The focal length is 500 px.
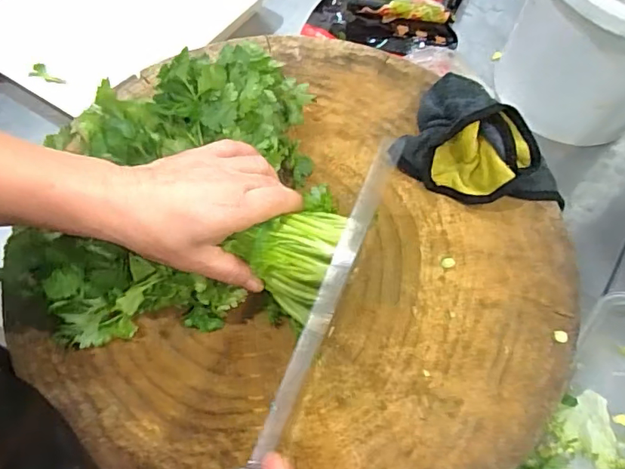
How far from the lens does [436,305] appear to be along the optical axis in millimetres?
400

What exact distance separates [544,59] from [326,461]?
523 millimetres

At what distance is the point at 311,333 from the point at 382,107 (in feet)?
0.954

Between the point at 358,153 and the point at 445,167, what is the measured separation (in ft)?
0.257

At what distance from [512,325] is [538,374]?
39 millimetres

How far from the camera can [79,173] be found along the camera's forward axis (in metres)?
0.290

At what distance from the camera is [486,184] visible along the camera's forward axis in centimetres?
43.1

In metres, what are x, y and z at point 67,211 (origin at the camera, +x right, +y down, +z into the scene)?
(-0.142, -0.014, 0.283)

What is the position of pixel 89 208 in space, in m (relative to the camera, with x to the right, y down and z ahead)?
(-0.130, -0.015, 0.286)

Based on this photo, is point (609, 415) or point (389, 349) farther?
point (609, 415)

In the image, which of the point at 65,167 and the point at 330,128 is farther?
the point at 330,128

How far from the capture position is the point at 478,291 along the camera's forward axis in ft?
1.337

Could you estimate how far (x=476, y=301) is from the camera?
1.322 feet

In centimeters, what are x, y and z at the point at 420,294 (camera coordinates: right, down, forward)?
(8.6, 4.8, 40.3)

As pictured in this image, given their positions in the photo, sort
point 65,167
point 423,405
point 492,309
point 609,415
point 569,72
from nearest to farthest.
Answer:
point 65,167
point 423,405
point 492,309
point 609,415
point 569,72

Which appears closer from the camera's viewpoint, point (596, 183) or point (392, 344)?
point (392, 344)

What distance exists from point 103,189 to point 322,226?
141 mm

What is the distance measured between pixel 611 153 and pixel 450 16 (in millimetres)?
257

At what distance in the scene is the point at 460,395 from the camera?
365mm

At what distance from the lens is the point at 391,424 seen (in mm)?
353

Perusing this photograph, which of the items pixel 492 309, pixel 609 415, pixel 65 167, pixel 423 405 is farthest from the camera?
pixel 609 415

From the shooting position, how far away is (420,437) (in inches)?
13.77

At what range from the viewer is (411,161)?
0.445 metres
